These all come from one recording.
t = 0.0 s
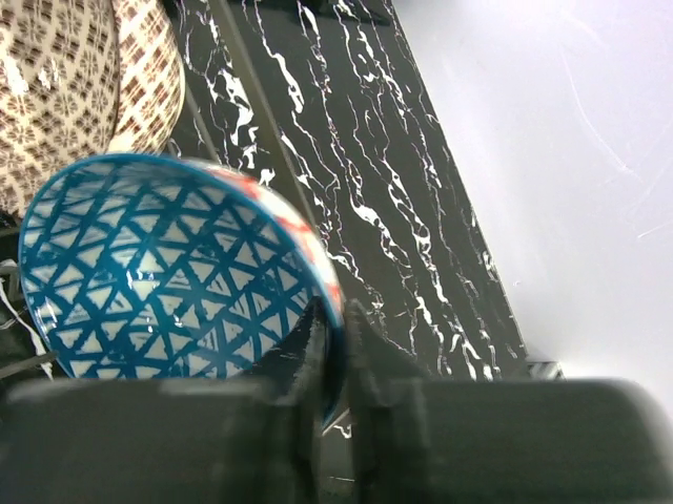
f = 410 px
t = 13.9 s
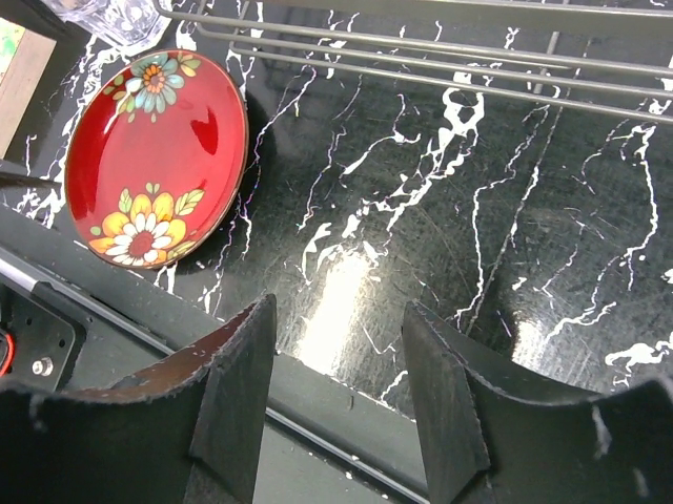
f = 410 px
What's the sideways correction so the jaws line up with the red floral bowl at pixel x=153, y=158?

Left by 134 millimetres.

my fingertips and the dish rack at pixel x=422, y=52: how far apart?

185 millimetres.

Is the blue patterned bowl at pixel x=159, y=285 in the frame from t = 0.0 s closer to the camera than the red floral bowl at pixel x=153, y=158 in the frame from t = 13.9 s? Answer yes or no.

Yes.

